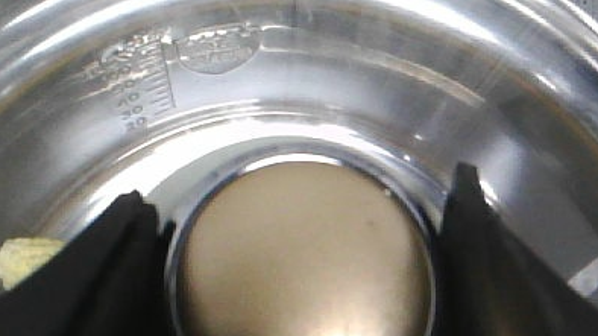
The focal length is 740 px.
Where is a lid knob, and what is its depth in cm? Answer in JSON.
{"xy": [301, 310], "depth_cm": 10.5}
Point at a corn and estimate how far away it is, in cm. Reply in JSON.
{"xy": [22, 259], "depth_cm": 21.8}
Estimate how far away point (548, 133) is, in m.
0.22
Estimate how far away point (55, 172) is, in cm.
22.1
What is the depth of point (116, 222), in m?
0.10
